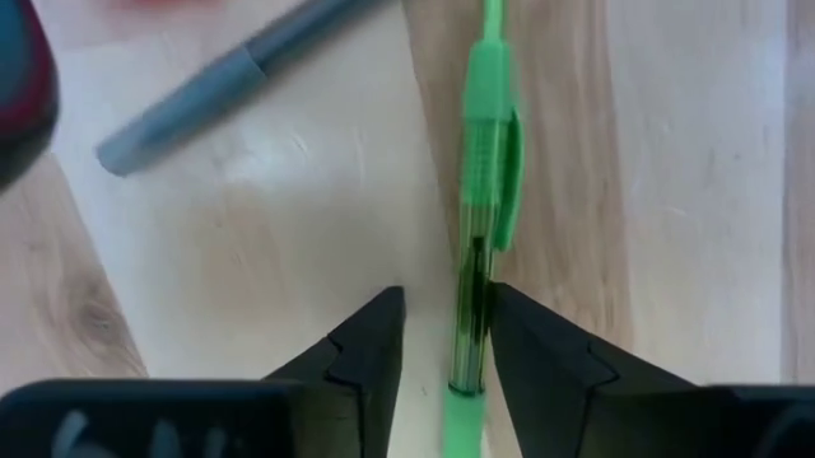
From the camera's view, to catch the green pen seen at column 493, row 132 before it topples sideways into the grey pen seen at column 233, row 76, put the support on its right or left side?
left
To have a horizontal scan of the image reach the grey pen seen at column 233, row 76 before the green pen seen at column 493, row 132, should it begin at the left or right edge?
left
